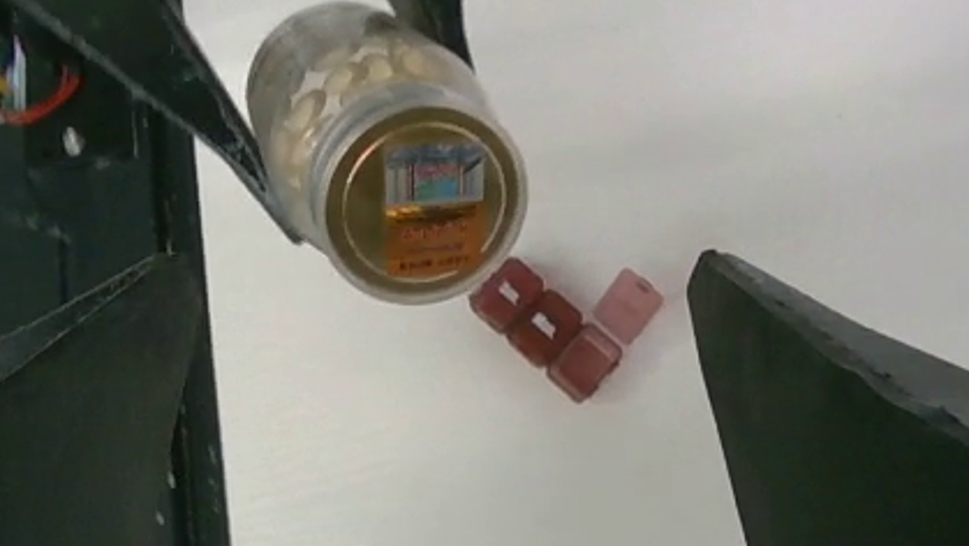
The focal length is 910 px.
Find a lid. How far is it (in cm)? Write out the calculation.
Location: (426, 193)
Edge pixels: (324, 203), (523, 203)
Size in pixels = 523 − 324 = 199 px
Physical size ≈ 3.8 cm
Distance from the camera = focal length × physical size / size in pixels = 910 × 3.8 / 199 = 17.4 cm
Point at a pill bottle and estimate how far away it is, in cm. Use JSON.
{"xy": [389, 158], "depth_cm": 16.2}
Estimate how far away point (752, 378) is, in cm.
12.0
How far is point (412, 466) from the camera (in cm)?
50.1
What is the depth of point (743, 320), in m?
0.12
